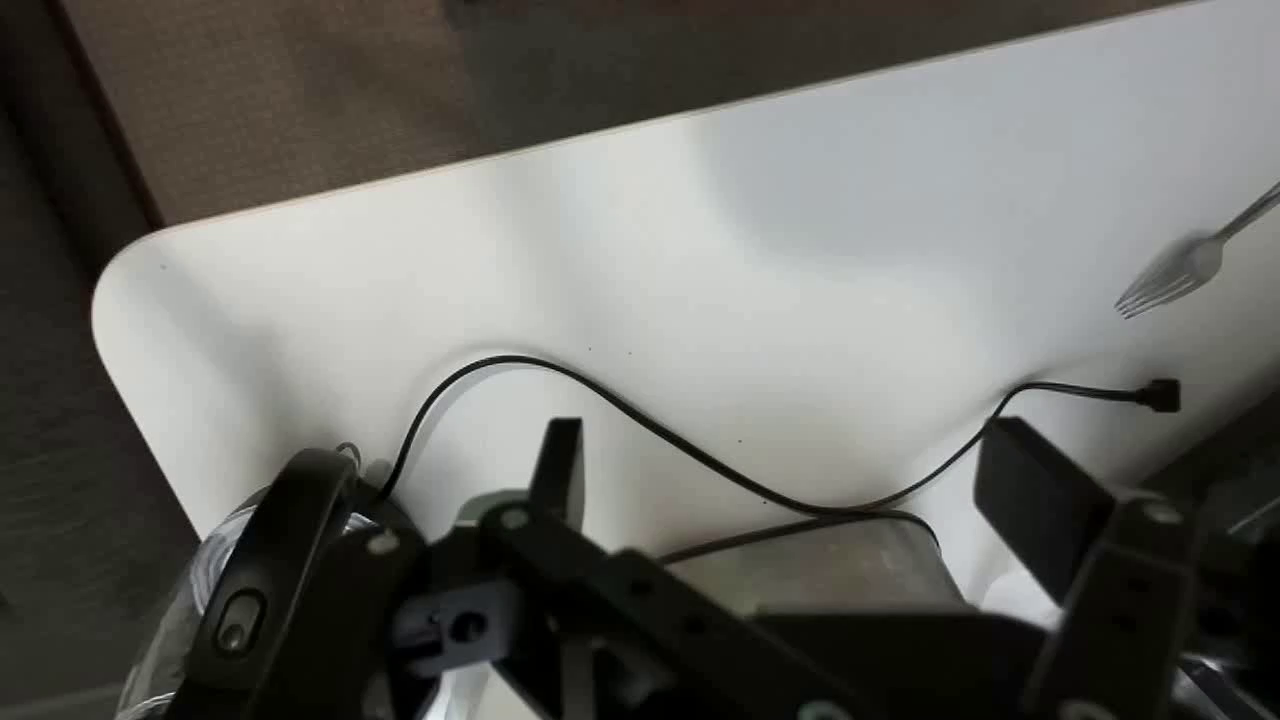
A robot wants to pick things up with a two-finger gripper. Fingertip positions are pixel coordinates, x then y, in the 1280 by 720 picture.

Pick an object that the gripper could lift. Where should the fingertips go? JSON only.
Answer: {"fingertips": [[1132, 414], [1177, 366]]}

